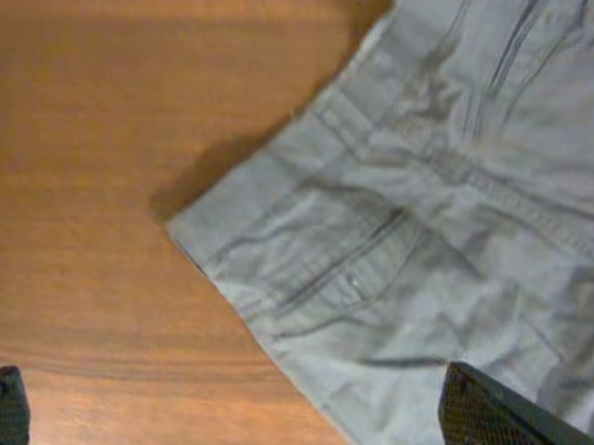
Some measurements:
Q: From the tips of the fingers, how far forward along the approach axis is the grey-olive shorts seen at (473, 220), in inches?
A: 9.6 in
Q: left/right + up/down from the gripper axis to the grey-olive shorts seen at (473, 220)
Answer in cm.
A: right: 16.6 cm, down: 8.5 cm
